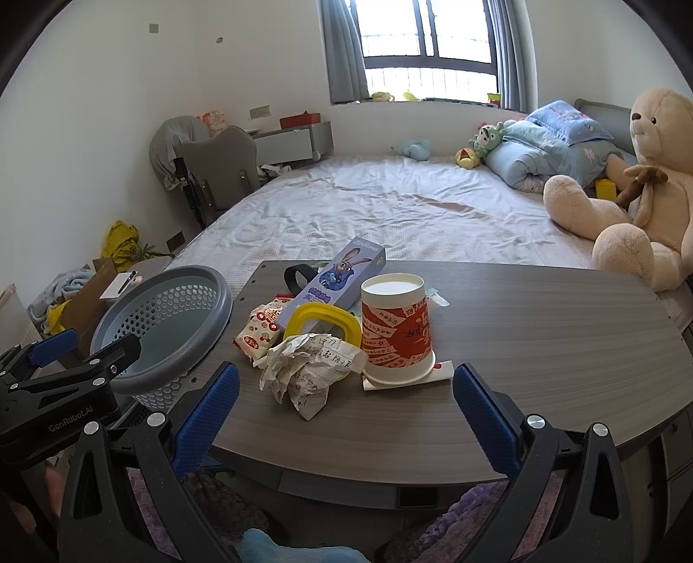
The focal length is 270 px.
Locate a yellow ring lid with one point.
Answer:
(323, 323)

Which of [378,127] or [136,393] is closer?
[136,393]

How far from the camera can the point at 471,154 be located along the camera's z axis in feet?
4.19

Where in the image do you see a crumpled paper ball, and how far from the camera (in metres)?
[308, 368], 0.206 metres

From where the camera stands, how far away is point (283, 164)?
1.45 m

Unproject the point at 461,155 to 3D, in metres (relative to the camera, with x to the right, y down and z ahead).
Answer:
(0.670, -0.787, 1.307)

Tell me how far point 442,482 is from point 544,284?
319mm

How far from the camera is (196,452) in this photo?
6.5 cm

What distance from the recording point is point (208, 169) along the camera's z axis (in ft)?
4.08

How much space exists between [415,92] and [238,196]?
5.101ft

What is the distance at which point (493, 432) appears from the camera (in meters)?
0.07

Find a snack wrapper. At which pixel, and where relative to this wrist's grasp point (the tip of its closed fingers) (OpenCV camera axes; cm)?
(258,331), offset (-9.8, 0.9, 14.8)

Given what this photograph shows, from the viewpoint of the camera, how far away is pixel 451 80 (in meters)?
1.51

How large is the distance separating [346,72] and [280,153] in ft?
2.63

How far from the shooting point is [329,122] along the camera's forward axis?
1556 millimetres

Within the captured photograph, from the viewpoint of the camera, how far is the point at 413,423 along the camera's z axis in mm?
204

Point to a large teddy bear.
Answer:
(628,194)

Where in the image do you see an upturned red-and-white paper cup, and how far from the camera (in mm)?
(396,329), 204 mm

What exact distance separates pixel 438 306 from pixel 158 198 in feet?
5.89

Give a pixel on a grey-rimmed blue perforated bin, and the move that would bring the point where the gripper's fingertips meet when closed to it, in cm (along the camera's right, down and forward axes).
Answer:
(169, 329), offset (-36.0, 4.4, 31.9)

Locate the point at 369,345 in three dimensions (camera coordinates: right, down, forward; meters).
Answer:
(0.019, 0.047, 0.222)

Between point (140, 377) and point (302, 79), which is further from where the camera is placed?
point (302, 79)

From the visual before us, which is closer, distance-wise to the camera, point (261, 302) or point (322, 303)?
point (322, 303)
